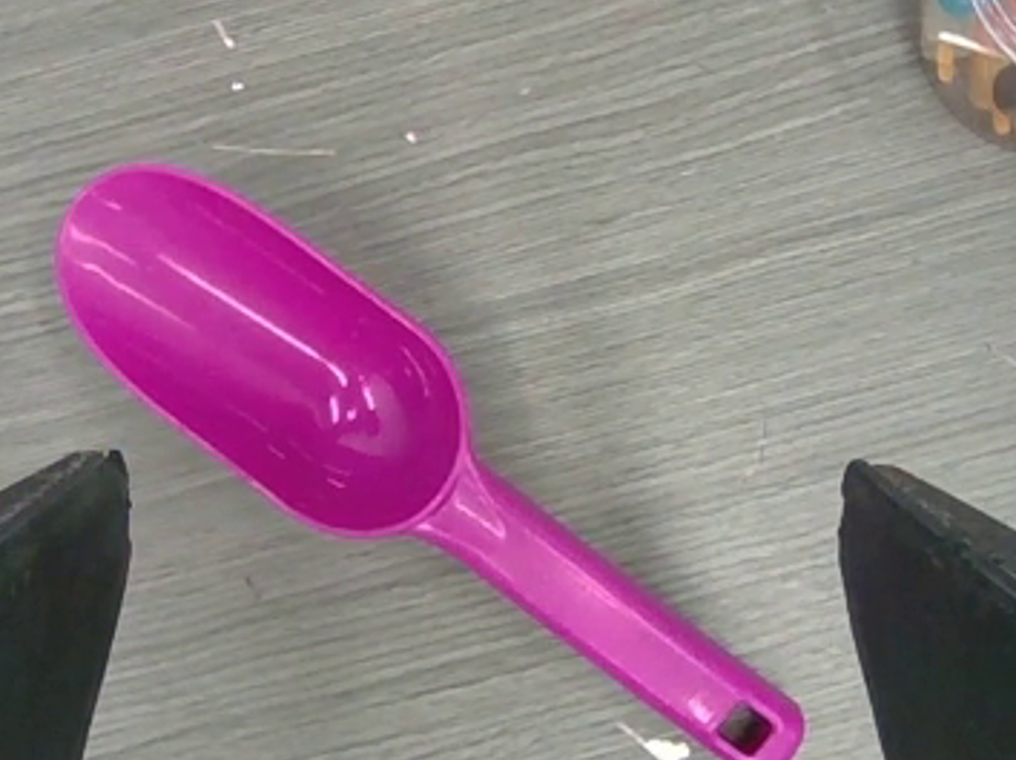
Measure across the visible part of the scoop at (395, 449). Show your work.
Real size ≈ 23.0 cm
Edge pixels: (73, 208), (797, 750)
Size in the image = √((797 − 73)² + (750 − 208)²) = 904 px
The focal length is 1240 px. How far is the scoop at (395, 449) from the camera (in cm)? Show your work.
Distance = focal length × real size / size in the image = 1240 × 23.0 / 904 = 31.5 cm
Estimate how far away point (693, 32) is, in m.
0.37
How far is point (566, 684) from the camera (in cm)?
33.9
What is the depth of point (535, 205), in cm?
36.3
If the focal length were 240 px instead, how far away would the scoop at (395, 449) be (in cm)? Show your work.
Distance = focal length × real size / size in the image = 240 × 23.0 / 904 = 6.1 cm
